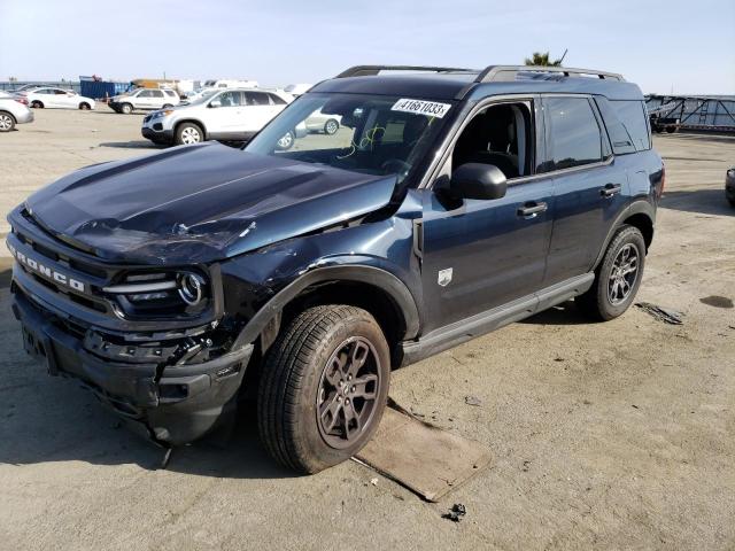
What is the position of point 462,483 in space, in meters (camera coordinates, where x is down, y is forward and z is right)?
(1.02, 3.15, 0.46)

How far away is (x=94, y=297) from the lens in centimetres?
275

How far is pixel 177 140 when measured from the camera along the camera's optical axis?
16938 millimetres

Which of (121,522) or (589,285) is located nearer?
(121,522)

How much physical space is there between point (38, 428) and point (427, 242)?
2.27m

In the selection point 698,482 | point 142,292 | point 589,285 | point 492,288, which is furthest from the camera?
point 589,285

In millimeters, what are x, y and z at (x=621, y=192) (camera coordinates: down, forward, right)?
(-634, 4910, 1937)

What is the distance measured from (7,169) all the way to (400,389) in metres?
10.4

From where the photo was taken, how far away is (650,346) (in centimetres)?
503

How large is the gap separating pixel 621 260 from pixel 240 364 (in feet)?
12.1

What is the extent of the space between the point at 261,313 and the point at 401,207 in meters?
0.98

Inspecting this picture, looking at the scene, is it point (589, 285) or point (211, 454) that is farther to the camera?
point (589, 285)

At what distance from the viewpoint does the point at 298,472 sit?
10.3 ft

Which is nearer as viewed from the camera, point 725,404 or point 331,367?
point 331,367

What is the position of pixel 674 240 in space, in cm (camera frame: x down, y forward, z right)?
(-47, 857, 408)

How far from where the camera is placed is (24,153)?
1430 cm

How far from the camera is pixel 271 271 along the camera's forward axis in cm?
276

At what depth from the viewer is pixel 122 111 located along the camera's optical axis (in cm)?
3728

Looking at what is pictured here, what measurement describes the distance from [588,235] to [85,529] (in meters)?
3.67

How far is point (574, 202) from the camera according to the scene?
441cm

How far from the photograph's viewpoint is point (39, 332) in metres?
2.98

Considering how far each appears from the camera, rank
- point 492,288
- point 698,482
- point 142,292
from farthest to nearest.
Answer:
point 492,288 > point 698,482 > point 142,292

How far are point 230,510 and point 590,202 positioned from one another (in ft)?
10.5
